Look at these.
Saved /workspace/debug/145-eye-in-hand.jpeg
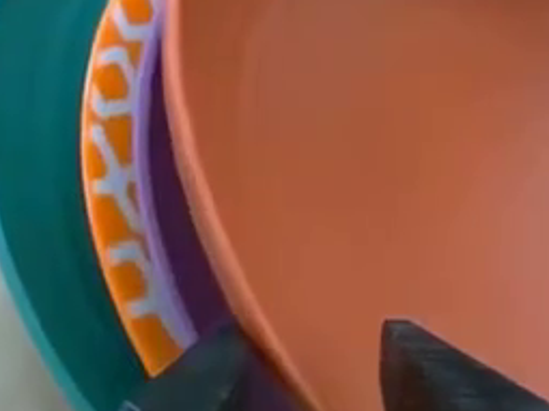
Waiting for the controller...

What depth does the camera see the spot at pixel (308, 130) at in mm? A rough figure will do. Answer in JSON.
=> {"answer_mm": 170}
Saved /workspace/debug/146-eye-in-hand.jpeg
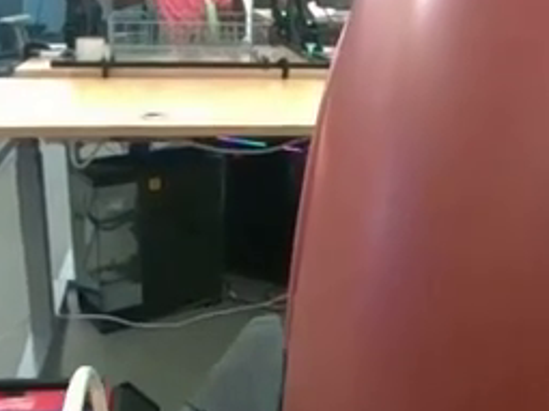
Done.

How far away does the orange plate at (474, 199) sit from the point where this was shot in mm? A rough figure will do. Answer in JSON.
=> {"answer_mm": 46}
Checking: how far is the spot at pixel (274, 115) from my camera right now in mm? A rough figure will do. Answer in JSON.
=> {"answer_mm": 1796}
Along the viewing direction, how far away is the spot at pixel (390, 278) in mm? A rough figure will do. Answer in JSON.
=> {"answer_mm": 48}
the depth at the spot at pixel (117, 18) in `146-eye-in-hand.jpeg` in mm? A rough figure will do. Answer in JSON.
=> {"answer_mm": 2426}
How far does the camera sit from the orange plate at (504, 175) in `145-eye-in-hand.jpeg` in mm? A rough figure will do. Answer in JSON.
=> {"answer_mm": 191}
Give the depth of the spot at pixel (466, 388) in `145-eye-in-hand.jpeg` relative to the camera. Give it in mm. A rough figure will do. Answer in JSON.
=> {"answer_mm": 79}
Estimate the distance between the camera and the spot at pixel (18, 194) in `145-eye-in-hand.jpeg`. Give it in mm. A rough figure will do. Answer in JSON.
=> {"answer_mm": 148}
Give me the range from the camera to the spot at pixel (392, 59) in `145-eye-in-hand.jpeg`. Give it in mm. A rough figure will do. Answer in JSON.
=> {"answer_mm": 190}
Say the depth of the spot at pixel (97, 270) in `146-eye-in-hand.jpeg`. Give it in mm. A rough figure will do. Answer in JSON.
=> {"answer_mm": 2321}
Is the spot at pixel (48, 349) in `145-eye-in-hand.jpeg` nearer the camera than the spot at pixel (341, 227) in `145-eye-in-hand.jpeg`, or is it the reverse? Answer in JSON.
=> {"answer": "spot at pixel (48, 349) in `145-eye-in-hand.jpeg`"}
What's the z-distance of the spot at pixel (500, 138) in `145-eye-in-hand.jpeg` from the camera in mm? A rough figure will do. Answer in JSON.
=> {"answer_mm": 195}
